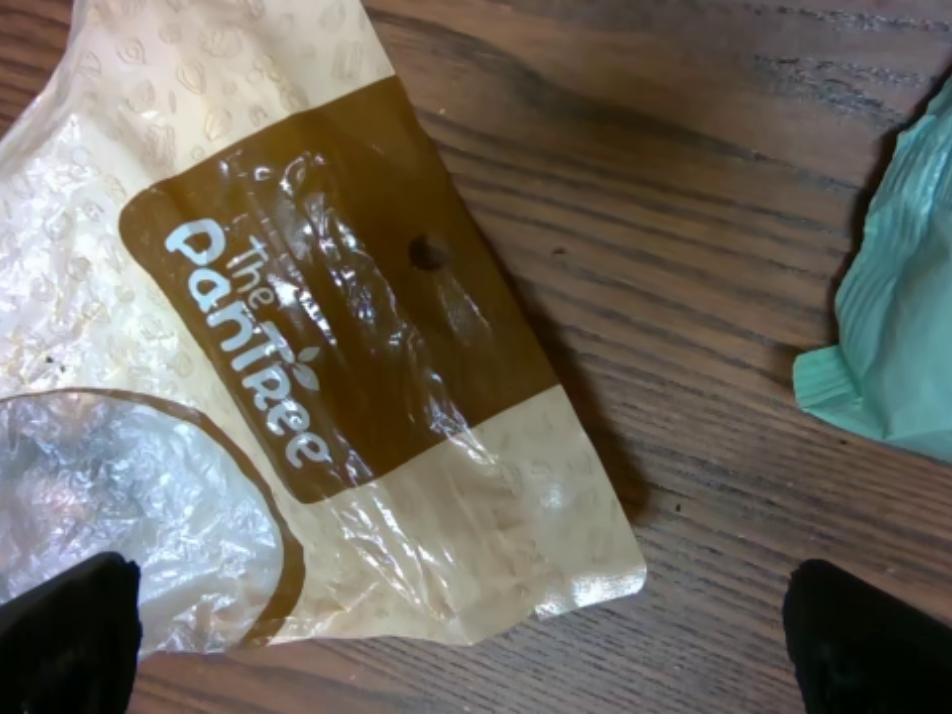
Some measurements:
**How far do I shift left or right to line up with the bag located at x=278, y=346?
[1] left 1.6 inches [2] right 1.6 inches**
1

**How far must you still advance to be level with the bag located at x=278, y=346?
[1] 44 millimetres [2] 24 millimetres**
1

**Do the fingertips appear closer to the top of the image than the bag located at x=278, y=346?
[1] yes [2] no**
2

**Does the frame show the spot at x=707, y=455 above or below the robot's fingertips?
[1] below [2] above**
2

